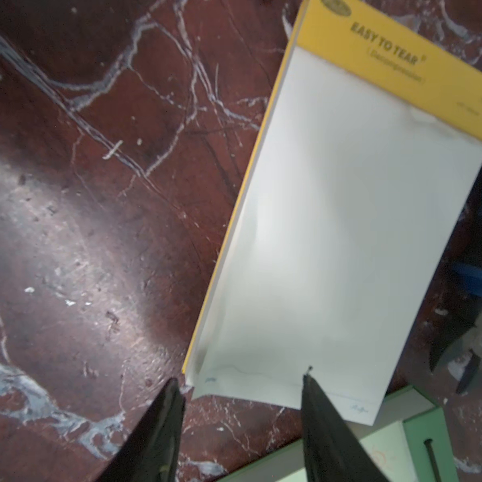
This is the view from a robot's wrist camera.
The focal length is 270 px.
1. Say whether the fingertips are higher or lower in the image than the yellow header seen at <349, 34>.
lower
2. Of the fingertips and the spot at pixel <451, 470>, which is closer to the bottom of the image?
the spot at pixel <451, 470>
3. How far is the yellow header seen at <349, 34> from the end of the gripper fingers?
12.3 cm
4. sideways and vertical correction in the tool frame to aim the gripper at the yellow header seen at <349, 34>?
right: 3.7 cm / up: 10.5 cm
